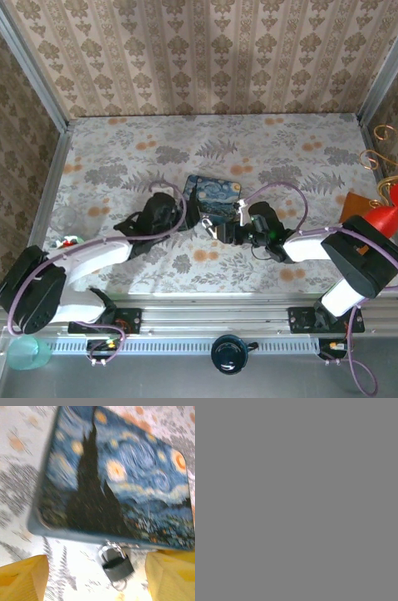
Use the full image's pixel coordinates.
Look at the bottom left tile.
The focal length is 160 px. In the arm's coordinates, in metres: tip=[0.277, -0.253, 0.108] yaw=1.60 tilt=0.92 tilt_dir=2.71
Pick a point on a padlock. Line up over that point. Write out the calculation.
Padlock: at (116, 566)
Where the gripper would land: (53, 561)
Offset right in the picture ≈ 0.066 m
Offset up in the picture ≈ -0.007 m
Picture right, in the arm's axes = (cos(yaw), sin(yaw)) = (cos(1.60), sin(1.60)) = (-0.029, 1.000)
Picture up, in the arm's axes = (-sin(yaw), cos(yaw)) = (-1.000, -0.029)
Move = offset right × picture right + offset up × picture up = 0.066 × (-0.029, 1.000) + (-0.007) × (-1.000, -0.029) = (0.005, 0.066) m
New position = tip + move = (0.277, -0.253) + (0.005, 0.066) = (0.282, -0.187) m
Distance to move = √(0.005² + 0.066²) = 0.066 m
Lined up before the move (within 0.02 m)? 0.066 ≥ 0.02, so no
